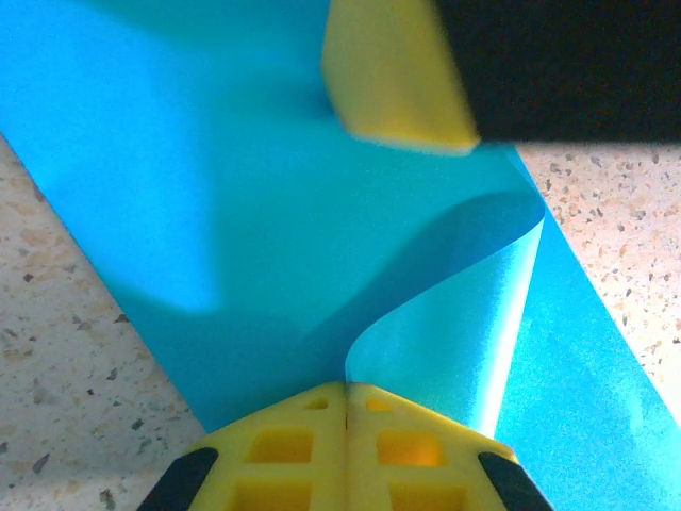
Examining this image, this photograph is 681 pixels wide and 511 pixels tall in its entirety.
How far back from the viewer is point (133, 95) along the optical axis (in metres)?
0.081

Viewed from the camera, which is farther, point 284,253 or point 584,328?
point 584,328

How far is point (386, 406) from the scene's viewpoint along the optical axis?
7.9 cm

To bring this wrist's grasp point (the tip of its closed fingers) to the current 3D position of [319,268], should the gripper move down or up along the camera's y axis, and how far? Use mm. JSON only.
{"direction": "up", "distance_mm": 31}

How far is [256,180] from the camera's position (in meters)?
0.088

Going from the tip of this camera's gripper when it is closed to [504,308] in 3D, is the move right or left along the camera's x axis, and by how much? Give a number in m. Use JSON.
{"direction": "right", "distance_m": 0.039}

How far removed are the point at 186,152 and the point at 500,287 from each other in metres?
0.078

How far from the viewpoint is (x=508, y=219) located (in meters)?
0.105

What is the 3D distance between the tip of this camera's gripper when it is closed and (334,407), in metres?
0.017

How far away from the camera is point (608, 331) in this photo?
0.372 ft

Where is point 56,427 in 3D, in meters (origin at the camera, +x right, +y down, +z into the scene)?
(-0.054, 0.033, 0.079)

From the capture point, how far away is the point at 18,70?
0.248 ft

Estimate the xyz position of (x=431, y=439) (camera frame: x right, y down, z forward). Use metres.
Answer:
(0.015, 0.031, 0.070)

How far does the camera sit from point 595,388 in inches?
4.37

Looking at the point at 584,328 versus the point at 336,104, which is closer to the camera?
the point at 336,104

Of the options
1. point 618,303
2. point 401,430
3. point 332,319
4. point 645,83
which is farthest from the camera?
point 618,303

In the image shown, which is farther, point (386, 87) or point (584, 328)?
point (584, 328)

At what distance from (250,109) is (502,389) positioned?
8.9 centimetres

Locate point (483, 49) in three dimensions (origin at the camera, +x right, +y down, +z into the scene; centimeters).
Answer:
(1.7, -2.4, 4.8)

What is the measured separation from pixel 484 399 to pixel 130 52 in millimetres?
108

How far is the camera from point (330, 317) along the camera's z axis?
0.093 m

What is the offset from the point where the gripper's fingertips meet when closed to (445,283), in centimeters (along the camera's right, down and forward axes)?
(2.4, -2.7, 0.5)

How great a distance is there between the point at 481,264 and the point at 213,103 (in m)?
0.071

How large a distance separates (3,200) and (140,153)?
2.6 centimetres

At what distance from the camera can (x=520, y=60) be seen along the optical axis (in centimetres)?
4.6

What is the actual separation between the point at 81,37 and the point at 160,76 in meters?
0.015

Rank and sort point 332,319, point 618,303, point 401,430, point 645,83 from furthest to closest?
point 618,303
point 332,319
point 401,430
point 645,83
